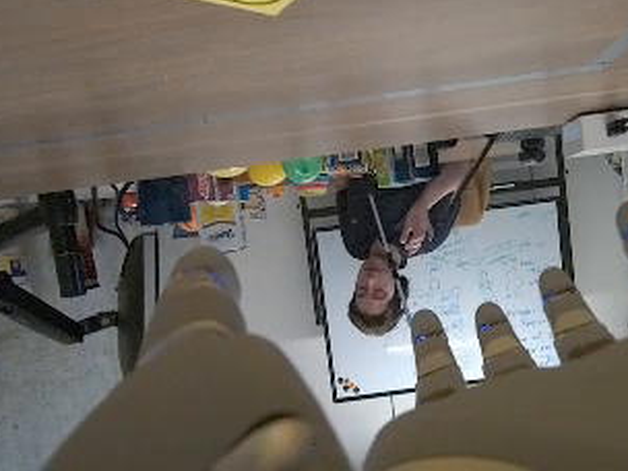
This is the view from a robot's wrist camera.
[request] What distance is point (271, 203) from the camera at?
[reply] Looks like 2566 millimeters.
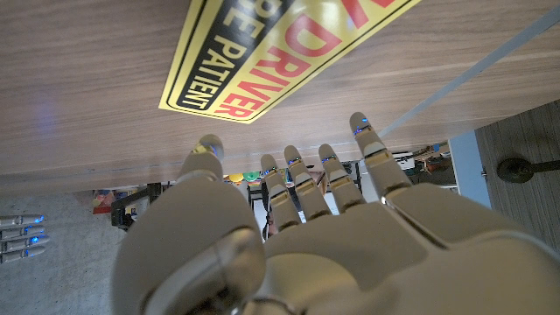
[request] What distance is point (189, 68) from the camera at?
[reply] Looks like 144 millimeters.
